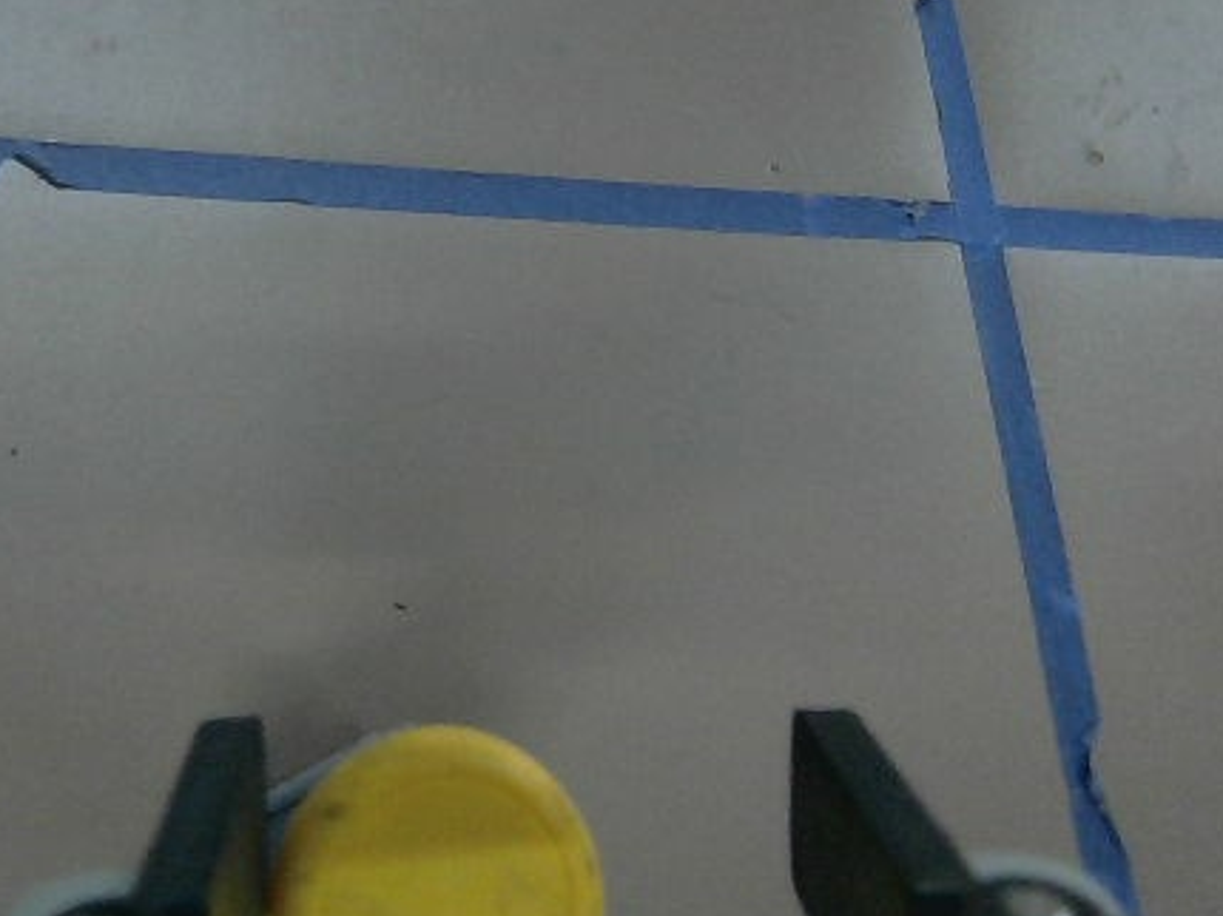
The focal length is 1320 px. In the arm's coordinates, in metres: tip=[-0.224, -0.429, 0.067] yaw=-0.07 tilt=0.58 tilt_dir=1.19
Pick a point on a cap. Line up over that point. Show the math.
Cap: at (433, 871)
Where the gripper would land: (524, 783)
Error right in the picture ~ -0.011 m
Error up in the picture ~ -0.010 m
Picture right, in the arm's axes = (cos(yaw), sin(yaw)) = (cos(-0.07), sin(-0.07)) = (0.998, -0.070)
Picture up, in the arm's axes = (-sin(yaw), cos(yaw)) = (0.070, 0.998)
Move = error right * picture right + error up * picture up = -0.011 * (0.998, -0.070) + (-0.010) * (0.070, 0.998) = (-0.012, -0.009) m
Goal = tip + move = (-0.224, -0.429) + (-0.012, -0.009) = (-0.236, -0.438) m
Length of the move = sqrt((-0.012)**2 + (-0.009)**2) = 0.015 m
Lined up before moving (within 0.02 m)? 0.015 < 0.02, so yes
